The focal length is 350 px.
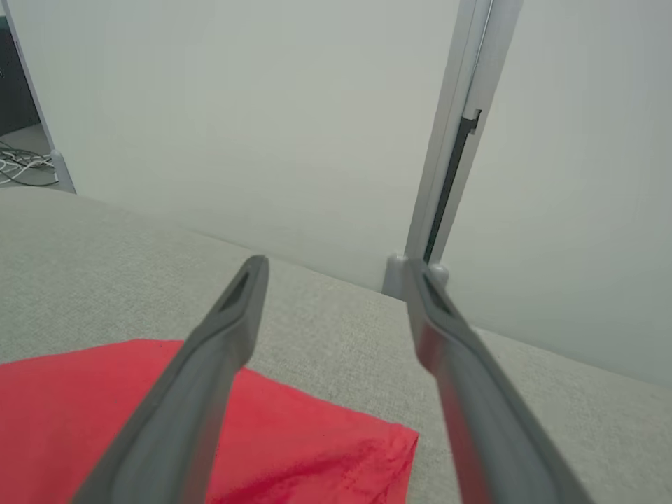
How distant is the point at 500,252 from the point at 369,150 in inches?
10.19

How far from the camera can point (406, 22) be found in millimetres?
423

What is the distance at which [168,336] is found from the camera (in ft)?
0.88

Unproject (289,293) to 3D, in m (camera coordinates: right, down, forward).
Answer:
(-0.045, 0.040, 0.331)

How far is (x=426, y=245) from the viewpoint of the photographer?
0.58 metres

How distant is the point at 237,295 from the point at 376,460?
147 millimetres

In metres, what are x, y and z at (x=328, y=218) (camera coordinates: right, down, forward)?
(-0.014, -0.064, 0.626)

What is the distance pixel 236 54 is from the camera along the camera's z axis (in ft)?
1.78

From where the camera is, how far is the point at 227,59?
552 millimetres

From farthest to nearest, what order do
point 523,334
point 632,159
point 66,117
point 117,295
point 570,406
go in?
1. point 66,117
2. point 523,334
3. point 632,159
4. point 117,295
5. point 570,406

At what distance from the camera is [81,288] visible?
30.7 cm

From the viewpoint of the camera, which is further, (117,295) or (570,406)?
(117,295)

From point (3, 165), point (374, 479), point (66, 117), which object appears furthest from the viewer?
point (3, 165)

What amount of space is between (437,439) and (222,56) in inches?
24.01

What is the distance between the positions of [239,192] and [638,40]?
24.82 inches

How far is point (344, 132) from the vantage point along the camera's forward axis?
529 mm

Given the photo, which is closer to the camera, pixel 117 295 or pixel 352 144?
pixel 117 295

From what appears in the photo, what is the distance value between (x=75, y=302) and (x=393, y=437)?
0.28 m

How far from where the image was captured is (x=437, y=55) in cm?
42.7

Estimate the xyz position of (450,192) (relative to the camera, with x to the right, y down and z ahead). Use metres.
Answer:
(0.175, -0.092, 0.519)

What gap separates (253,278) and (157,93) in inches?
28.12

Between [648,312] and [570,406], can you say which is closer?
[570,406]

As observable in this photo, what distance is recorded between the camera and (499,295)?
566 millimetres
